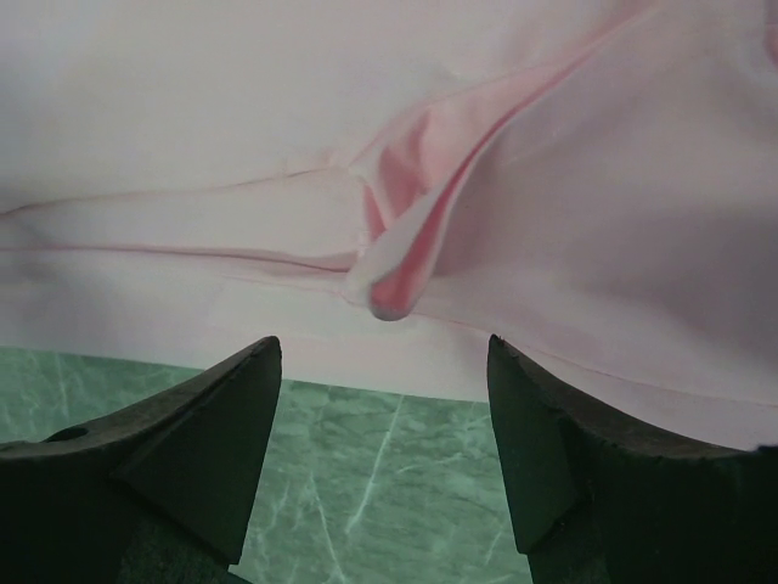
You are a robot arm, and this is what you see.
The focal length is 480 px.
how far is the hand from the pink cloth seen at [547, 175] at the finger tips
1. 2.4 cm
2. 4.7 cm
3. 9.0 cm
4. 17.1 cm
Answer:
3. 9.0 cm
